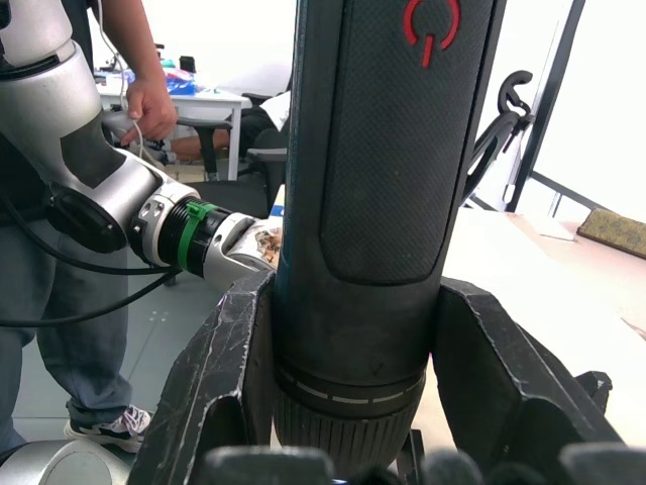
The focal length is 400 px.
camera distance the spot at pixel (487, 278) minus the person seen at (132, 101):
-9 in
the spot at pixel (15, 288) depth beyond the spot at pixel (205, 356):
20 in
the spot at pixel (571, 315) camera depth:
17 in
